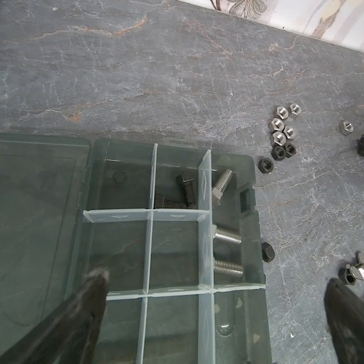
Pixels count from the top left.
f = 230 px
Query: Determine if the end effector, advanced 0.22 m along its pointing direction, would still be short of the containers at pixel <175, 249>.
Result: No.
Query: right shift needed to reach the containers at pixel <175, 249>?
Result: No.
